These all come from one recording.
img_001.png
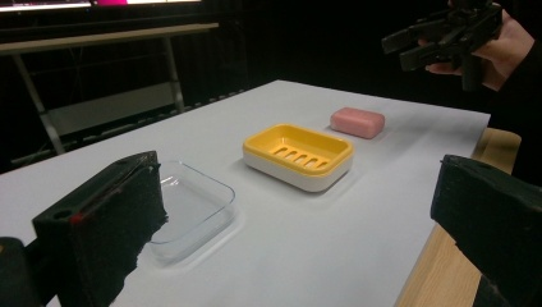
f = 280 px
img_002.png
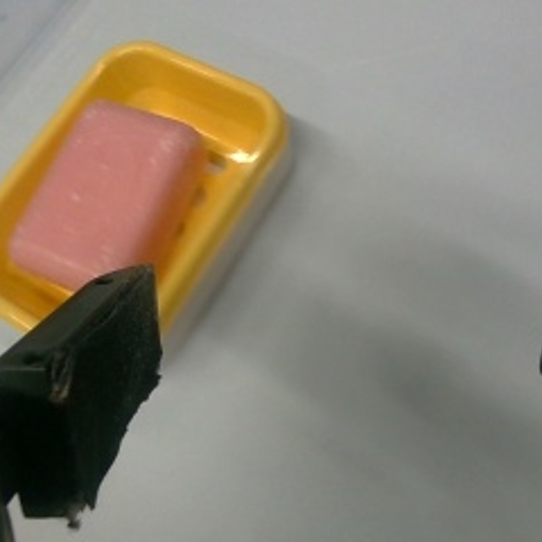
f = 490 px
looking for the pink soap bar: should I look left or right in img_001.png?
Right.
